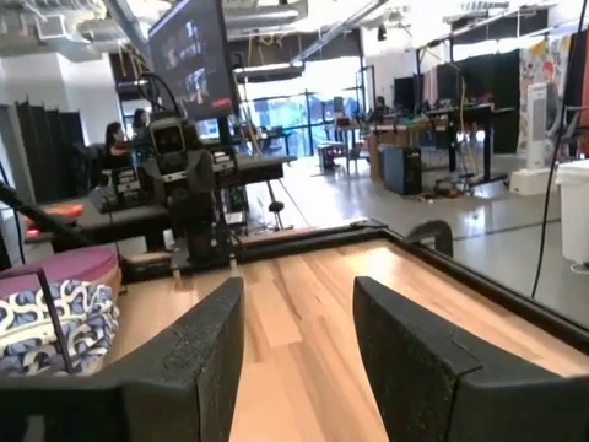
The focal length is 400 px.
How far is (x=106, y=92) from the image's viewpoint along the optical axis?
5.06 m

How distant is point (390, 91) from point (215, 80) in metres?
5.06

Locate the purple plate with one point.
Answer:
(48, 268)

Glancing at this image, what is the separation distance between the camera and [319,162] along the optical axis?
18.646 feet

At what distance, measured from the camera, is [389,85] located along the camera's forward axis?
5.72m

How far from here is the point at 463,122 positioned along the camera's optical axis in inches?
186.34

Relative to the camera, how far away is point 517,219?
370.5cm

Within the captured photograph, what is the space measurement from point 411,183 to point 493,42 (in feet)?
7.30

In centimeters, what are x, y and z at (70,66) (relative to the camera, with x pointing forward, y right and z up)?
(492.0, -289.4, 199.4)

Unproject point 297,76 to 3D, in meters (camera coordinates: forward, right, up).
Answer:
(5.473, 0.033, 1.977)

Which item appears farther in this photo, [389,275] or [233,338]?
[389,275]

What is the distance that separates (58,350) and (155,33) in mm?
1377

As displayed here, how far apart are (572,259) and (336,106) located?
3647mm

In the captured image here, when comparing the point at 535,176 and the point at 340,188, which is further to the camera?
the point at 340,188

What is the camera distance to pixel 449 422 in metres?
0.06

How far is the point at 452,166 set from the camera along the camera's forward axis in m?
5.21

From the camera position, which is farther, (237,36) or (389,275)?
(237,36)

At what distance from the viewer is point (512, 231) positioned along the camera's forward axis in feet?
11.15
